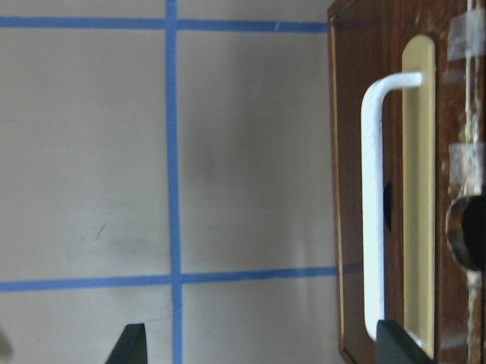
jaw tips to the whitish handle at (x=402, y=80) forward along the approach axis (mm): 68
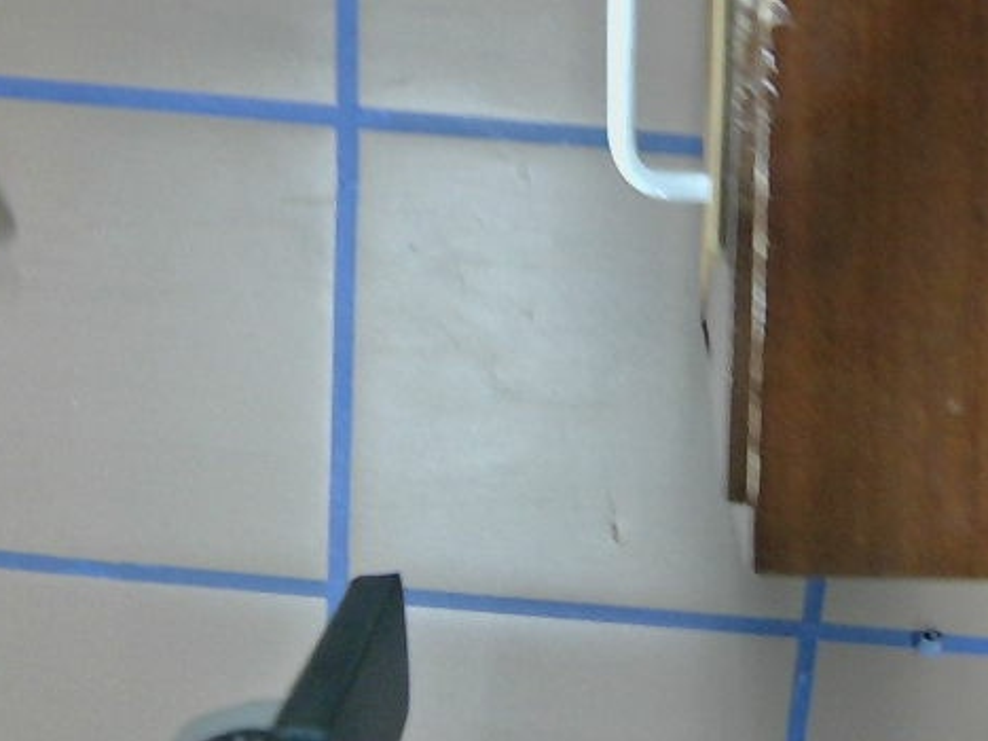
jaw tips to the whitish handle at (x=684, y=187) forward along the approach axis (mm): 163
